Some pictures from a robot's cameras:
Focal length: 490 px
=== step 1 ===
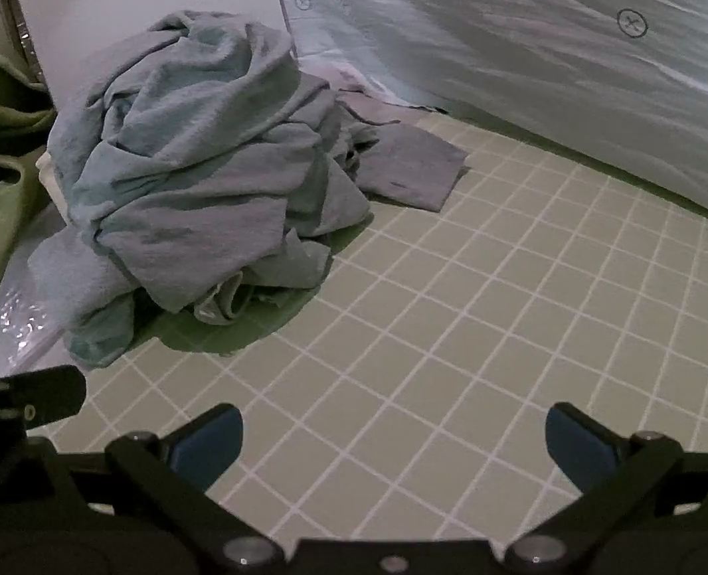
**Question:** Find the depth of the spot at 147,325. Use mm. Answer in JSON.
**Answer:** {"answer_mm": 405}

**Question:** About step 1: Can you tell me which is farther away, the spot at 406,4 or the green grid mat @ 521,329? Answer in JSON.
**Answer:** {"answer": "spot at 406,4"}

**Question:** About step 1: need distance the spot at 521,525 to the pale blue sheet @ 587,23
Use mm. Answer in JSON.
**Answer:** {"answer_mm": 413}

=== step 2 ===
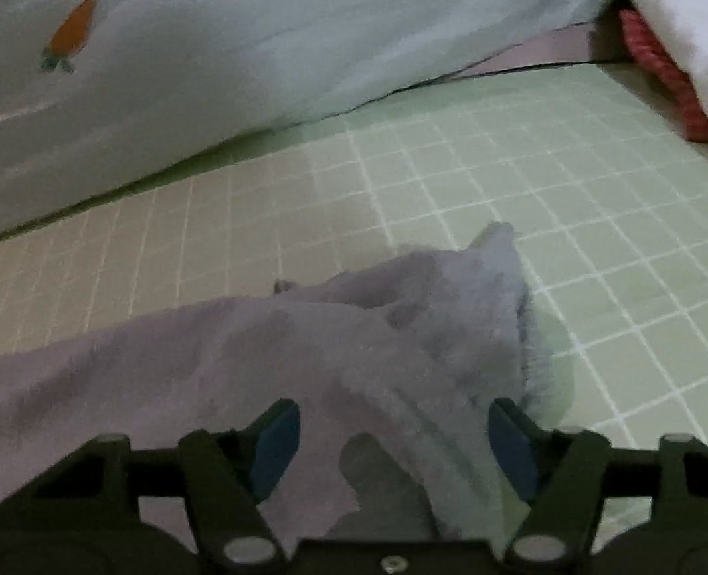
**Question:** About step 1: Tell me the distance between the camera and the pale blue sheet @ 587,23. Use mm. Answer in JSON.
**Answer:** {"answer_mm": 369}

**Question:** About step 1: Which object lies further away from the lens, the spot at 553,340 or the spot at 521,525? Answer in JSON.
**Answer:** {"answer": "spot at 553,340"}

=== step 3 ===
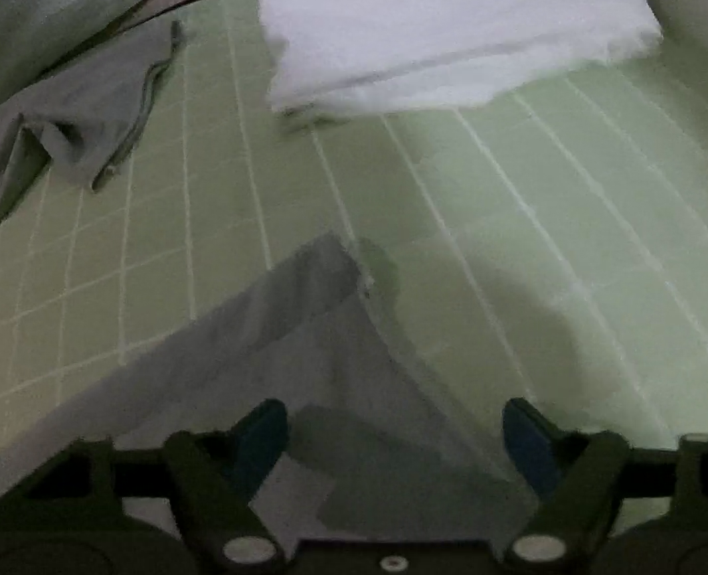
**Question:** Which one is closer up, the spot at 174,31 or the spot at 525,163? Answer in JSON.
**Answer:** {"answer": "spot at 525,163"}

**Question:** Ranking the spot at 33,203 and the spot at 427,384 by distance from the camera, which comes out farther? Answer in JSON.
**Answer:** {"answer": "spot at 33,203"}

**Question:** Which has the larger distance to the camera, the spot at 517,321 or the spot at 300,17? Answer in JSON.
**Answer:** {"answer": "spot at 300,17"}

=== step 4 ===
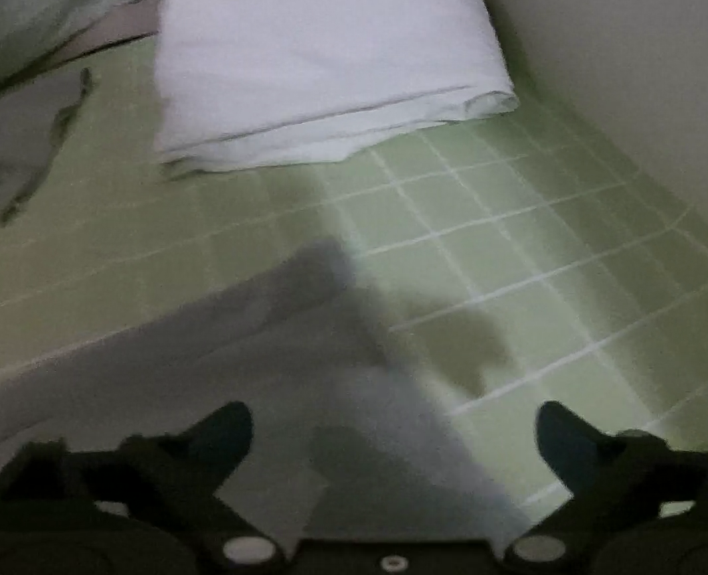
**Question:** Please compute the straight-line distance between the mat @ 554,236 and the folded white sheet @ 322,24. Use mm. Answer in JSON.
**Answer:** {"answer_mm": 195}

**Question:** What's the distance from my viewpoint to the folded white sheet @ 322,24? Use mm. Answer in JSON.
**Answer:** {"answer_mm": 287}

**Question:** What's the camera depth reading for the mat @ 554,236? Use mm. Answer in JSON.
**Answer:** {"answer_mm": 248}

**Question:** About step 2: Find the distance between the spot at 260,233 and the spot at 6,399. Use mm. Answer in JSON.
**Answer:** {"answer_mm": 211}

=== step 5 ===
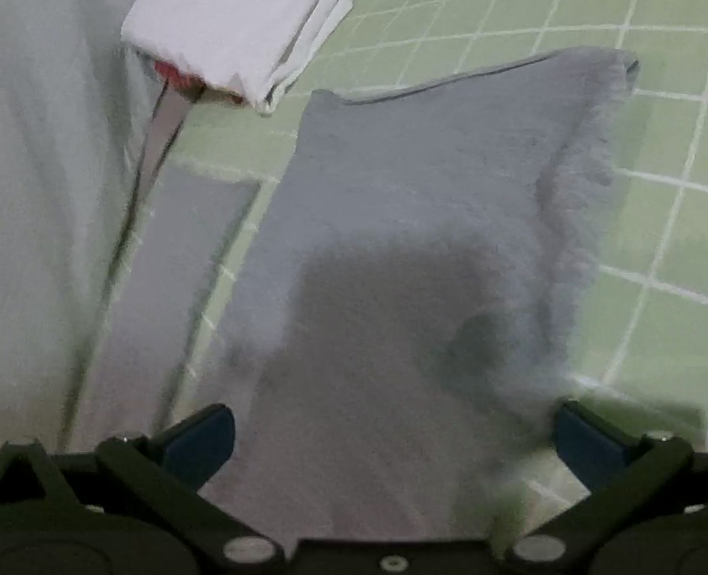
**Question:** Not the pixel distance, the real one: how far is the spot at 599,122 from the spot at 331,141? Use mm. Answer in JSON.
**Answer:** {"answer_mm": 182}

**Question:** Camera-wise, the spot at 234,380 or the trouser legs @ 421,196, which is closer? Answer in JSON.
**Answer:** {"answer": "trouser legs @ 421,196"}

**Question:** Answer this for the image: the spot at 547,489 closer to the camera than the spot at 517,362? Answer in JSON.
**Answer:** {"answer": true}

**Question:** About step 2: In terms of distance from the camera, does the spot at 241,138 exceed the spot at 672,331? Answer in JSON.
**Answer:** {"answer": true}

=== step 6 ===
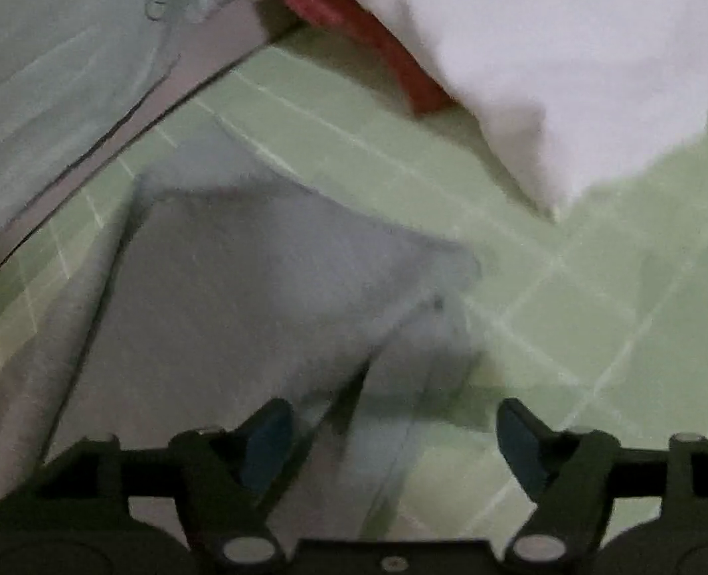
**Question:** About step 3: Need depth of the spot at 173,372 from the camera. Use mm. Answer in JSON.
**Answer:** {"answer_mm": 186}

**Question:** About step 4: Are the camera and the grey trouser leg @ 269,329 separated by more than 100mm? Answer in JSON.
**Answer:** {"answer": true}

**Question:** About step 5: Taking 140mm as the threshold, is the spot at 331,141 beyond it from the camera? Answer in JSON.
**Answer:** {"answer": true}

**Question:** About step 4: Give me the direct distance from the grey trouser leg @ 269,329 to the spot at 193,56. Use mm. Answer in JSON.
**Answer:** {"answer_mm": 193}

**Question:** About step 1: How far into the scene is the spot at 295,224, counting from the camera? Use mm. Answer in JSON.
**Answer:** {"answer_mm": 406}

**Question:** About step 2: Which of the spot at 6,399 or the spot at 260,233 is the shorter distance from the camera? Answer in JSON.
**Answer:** {"answer": "spot at 6,399"}

